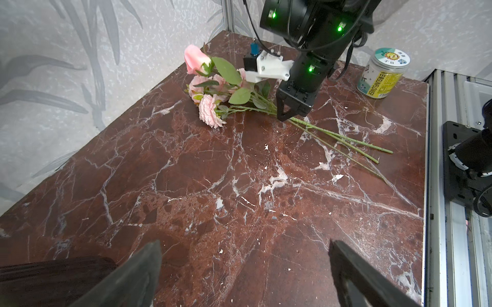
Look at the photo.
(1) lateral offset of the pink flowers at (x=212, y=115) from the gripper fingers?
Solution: 7.5 centimeters left
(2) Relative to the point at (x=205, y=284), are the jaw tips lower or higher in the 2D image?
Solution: higher
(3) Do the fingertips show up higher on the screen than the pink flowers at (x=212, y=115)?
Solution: no
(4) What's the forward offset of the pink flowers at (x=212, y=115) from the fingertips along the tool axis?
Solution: 32.5 centimeters
